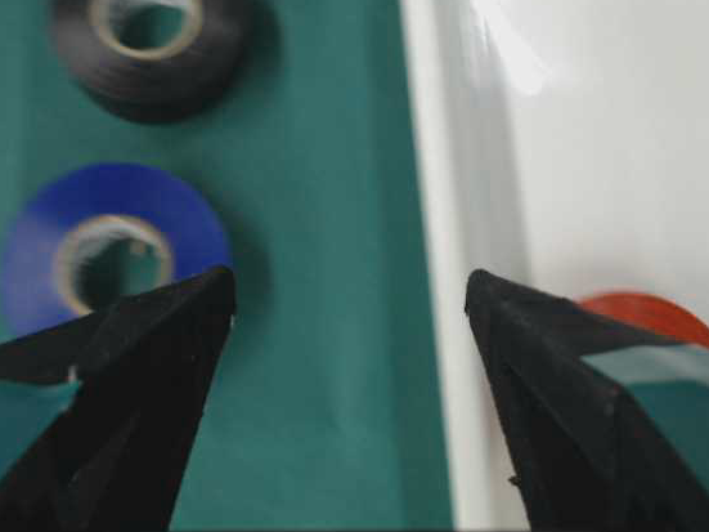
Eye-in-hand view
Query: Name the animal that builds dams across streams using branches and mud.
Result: The beaver
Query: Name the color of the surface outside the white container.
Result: Dark green
Query: Give the depth of point (368, 114) relative to the camera. (Unit: mm) Reply in plain English.
Result: From where the picture was taken, point (368, 114) is about 312 mm away.
Query: Any idea how far point (650, 258) is from the spot at (649, 317) in mm? Reply in plain English.
Result: Between point (650, 258) and the spot at (649, 317), the distance is 36 mm.
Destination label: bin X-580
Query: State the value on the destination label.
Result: The destination label's value is X-580.
Query: For this image, is the camera closer to point (27, 348) or not, when compared with point (277, 137)? (yes/no)
Result: Yes
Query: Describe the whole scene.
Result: A black roll and a blue roll of tape lie on a green surface at the left. On the right is a white tray or box with a red round object partly visible inside it. Two dark gripper fingers reach in from the lower edge of the view.
Query: distance from camera to the spot at (649, 317) in mm? Reply in plain English.
Result: Along the camera's viewing axis, the spot at (649, 317) is 271 mm out.
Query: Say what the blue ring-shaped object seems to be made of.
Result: It looks like a roll of plastic or vinyl tape wound around a pale core.
